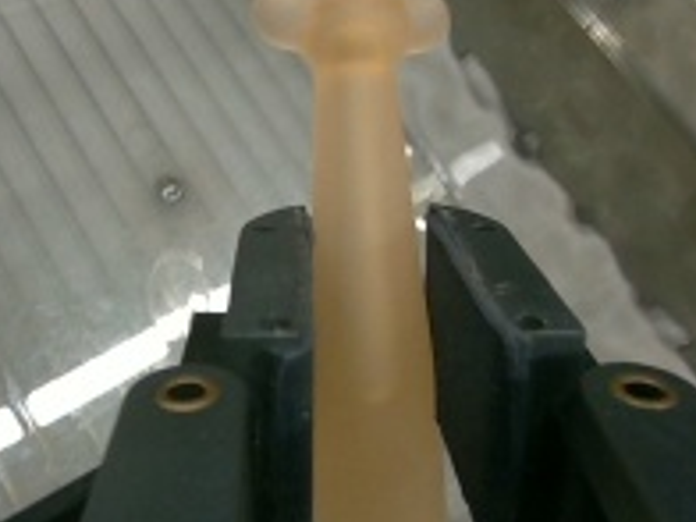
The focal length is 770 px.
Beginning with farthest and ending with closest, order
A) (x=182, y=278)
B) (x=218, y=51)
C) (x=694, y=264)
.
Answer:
(x=218, y=51)
(x=182, y=278)
(x=694, y=264)

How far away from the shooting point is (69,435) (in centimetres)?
17.3

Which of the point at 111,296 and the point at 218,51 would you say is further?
the point at 218,51

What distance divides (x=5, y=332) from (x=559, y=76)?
0.14 m

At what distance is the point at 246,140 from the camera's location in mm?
215

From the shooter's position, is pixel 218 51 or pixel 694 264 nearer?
pixel 694 264

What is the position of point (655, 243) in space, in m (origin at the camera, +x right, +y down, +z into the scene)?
(0.068, -0.004, 0.176)

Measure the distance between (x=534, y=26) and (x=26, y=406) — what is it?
0.14 metres

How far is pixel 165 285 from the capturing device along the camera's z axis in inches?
7.59

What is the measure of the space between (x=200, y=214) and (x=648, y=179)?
109 millimetres

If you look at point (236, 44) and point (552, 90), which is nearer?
point (552, 90)

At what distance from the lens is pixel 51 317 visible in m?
0.18

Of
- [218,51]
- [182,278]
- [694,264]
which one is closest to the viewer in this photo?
[694,264]

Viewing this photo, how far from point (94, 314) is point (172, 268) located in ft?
0.07

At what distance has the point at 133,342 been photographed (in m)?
0.18

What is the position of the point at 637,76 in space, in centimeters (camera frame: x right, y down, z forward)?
(6.0, -3.9, 16.2)

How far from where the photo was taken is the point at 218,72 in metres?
0.22

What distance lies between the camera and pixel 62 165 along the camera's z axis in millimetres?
197

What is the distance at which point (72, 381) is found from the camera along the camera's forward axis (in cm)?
17.8

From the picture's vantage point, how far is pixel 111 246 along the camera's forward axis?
0.19 m

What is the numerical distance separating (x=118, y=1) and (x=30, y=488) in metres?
0.14

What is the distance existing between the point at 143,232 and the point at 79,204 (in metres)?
0.02

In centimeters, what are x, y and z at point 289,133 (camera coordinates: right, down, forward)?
(-1.7, -3.7, 22.0)
